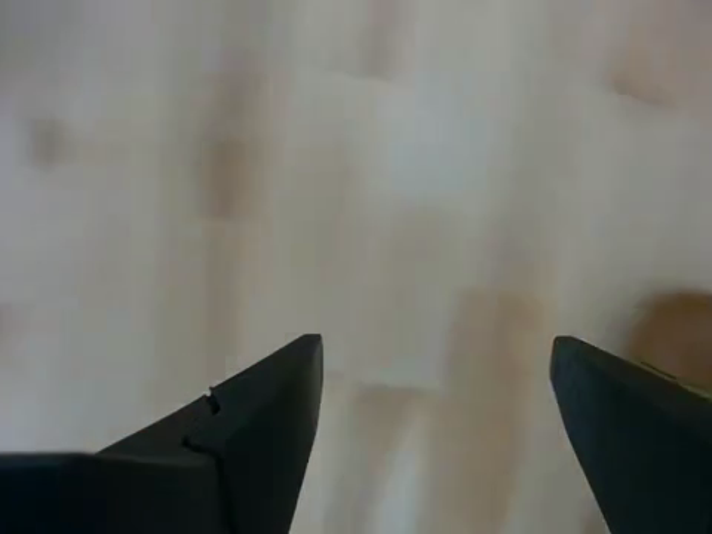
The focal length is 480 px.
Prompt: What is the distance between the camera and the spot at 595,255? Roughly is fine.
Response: 224mm

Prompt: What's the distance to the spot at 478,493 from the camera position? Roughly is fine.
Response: 241mm

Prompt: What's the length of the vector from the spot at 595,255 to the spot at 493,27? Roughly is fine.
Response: 115mm

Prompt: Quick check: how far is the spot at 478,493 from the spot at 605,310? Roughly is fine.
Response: 114mm

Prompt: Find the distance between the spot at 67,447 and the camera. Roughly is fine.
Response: 228mm

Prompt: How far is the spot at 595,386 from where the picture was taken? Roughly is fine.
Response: 83mm

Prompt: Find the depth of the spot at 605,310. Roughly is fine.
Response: 229mm

